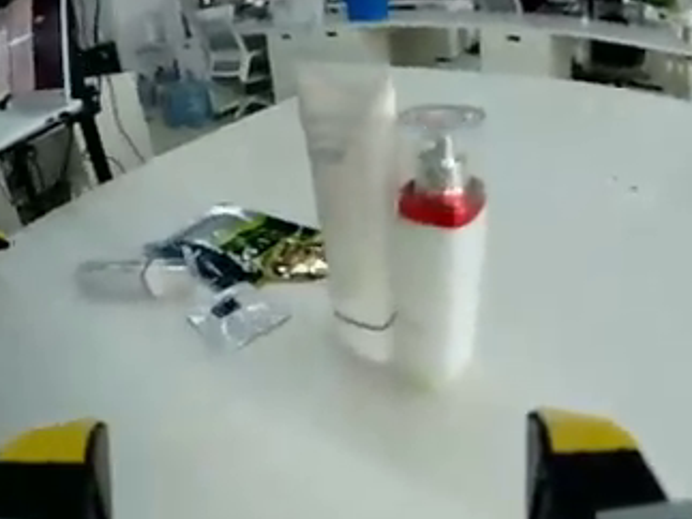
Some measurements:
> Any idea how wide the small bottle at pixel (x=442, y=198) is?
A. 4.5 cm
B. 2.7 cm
A
